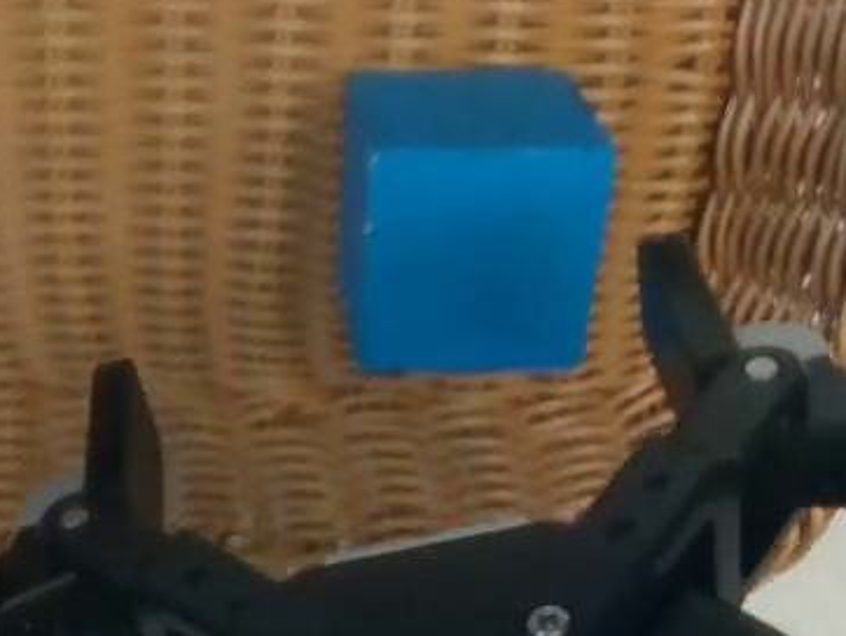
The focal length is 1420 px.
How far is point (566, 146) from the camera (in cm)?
28.1
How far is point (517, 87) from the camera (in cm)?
31.1
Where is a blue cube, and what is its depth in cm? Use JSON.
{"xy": [475, 169], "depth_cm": 28.1}
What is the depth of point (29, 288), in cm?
35.1
